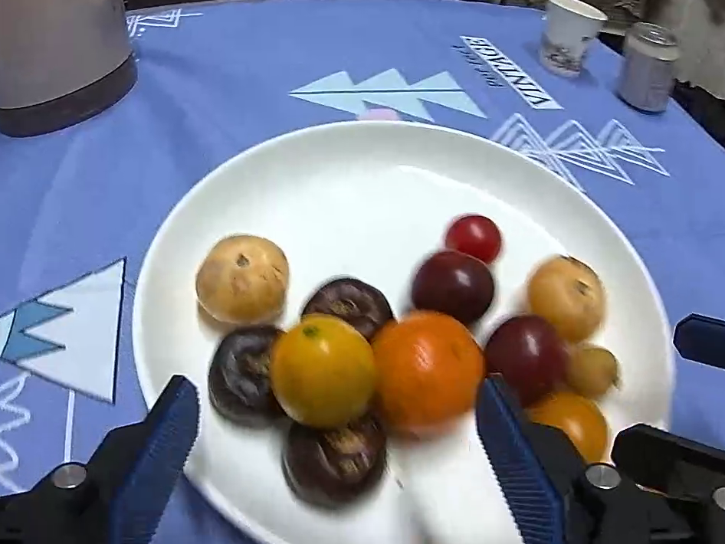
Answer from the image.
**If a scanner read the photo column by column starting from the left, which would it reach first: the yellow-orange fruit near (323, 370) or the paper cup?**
The yellow-orange fruit.

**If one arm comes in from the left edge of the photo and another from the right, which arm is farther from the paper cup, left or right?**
Left.

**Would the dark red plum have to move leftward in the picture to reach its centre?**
Yes.

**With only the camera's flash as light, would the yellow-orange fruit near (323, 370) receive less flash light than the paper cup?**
No.

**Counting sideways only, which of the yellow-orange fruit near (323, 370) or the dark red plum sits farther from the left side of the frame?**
The dark red plum.

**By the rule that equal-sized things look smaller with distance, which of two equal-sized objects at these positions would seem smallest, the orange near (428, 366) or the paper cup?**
The paper cup.

